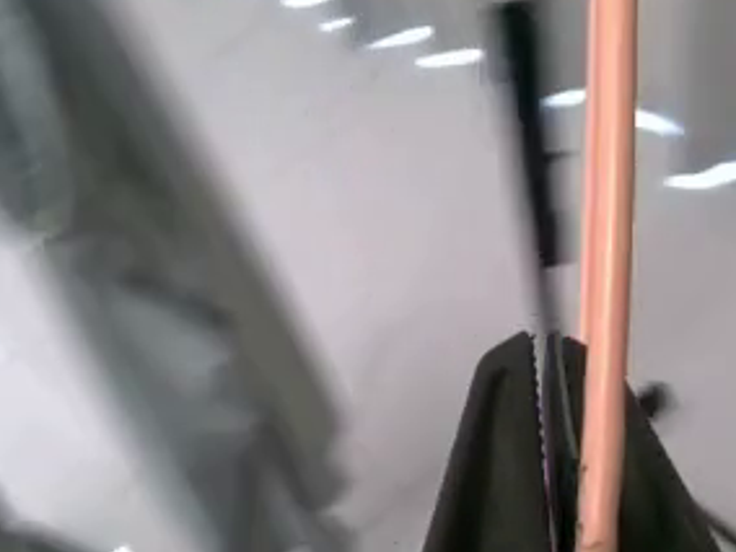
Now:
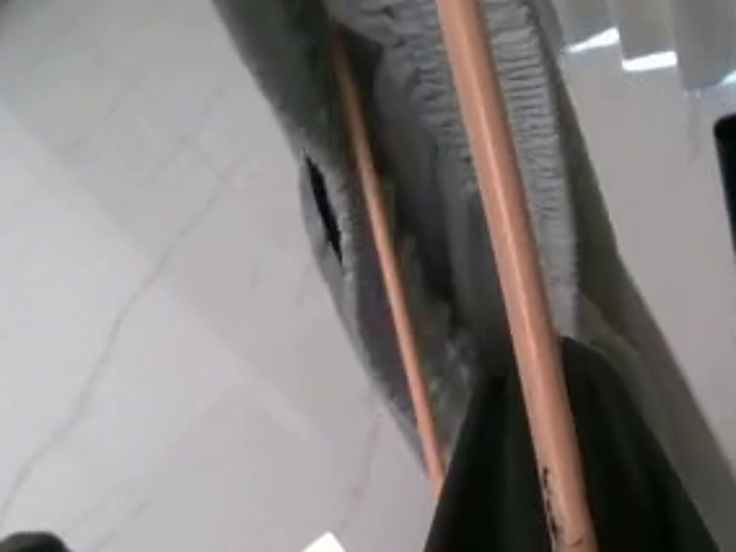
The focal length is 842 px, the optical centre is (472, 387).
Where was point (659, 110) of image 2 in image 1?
[452, 104]
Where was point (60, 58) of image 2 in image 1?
out of view
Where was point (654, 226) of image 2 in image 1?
[446, 202]
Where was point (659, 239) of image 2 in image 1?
[450, 213]
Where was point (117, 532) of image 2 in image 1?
out of view
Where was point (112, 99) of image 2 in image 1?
out of view
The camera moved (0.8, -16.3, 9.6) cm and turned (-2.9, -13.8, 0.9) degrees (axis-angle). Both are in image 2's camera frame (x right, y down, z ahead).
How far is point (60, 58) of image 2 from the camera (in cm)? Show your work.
Match in image 1: out of view, so can't triangulate
Estimated depth ≈ 308.2 cm
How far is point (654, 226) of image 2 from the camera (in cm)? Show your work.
Match in image 1: (446, 202)
Lens distortion: small
Without the rotation = (446, 202) rotated by (2.9, 13.8, -0.9) degrees = (649, 151)
Parallax in y = 151 - 226 = -75 px
Pixels from centre = 151 - 387 = -236 px
Depth = (focal length * move down - pixels from centre * move ahead) / parallax = (842 * (-16.3) - (-236) * 9.6) / (-75) = (-13724.6 - (-2265.6)) / (-75) = -11459 / (-75) = 152.8 cm
